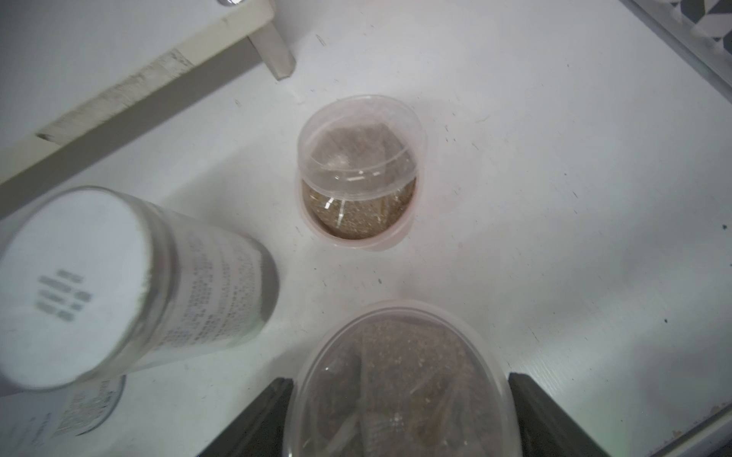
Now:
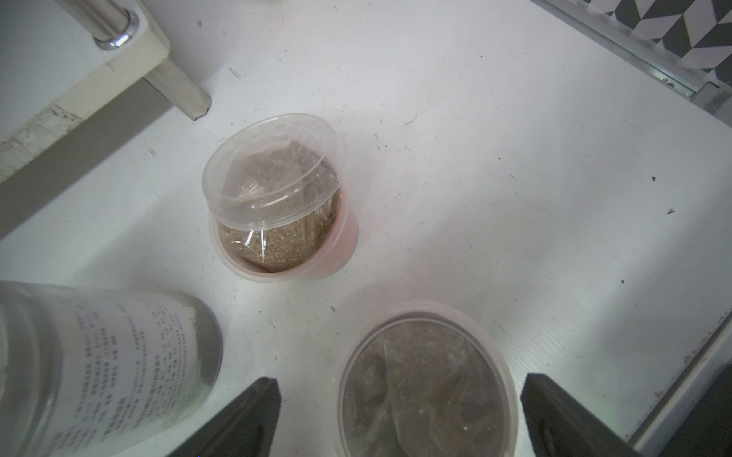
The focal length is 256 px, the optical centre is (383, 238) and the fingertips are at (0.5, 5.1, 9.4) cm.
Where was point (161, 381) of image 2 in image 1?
[235, 308]
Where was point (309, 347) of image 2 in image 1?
[354, 309]
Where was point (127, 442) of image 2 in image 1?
[205, 349]
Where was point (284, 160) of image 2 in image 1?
[372, 140]
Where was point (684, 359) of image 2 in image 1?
[711, 408]
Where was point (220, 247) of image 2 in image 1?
[301, 205]
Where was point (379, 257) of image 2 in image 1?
[429, 244]
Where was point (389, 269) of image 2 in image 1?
[437, 257]
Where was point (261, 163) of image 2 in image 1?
[350, 138]
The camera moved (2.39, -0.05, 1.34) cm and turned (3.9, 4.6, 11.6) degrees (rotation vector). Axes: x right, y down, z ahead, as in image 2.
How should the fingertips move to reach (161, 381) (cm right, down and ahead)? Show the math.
Match in image 1: (235, 308)
Lens distortion: small
With the camera's turn undone = (235, 308) rotated by (-3.9, -4.6, -11.6) degrees = (223, 364)
Shift in x = 223 - 161 = 62 px
Pixels from centre = 223 - 383 = -160 px
Depth = (focal length × move right - pixels from centre × move ahead) / shift = (256 × 2.39 - (-160) × 1.34) / 62 = (611.84 - (-214.4)) / 62 = 826.24 / 62 = 13.3 cm
Right of the camera ≈ -11.7 cm
Down from the camera ≈ 6.9 cm
From the fingertips = (right, down, depth) - fingertips = (-11.7, 6.9, 13.3) - (0.5, 5.1, 9.4) = (-12.2, 1.8, 3.9) cm
If I closed now, would that point be between the fingertips? no
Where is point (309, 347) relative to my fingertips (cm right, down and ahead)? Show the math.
Match in image 1: (354, 309)
Lens distortion: small
With the camera's turn undone = (354, 309) rotated by (-3.9, -4.6, -11.6) degrees = (349, 336)
Shift in x = 349 - 309 = 40 px
Pixels from centre = 349 - 383 = -34 px
Depth = (focal length × move right - pixels from centre × move ahead) / shift = (256 × 2.39 - (-34) × 1.34) / 40 = (611.84 - (-45.56)) / 40 = 657.4 / 40 = 16.4 cm
Right of the camera ≈ -4.8 cm
Down from the camera ≈ 6.5 cm
From the fingertips = (right, down, depth) - fingertips = (-4.8, 6.5, 16.4) - (0.5, 5.1, 9.4) = (-5.3, 1.4, 7.0) cm
If I closed now, would that point be between the fingertips? no
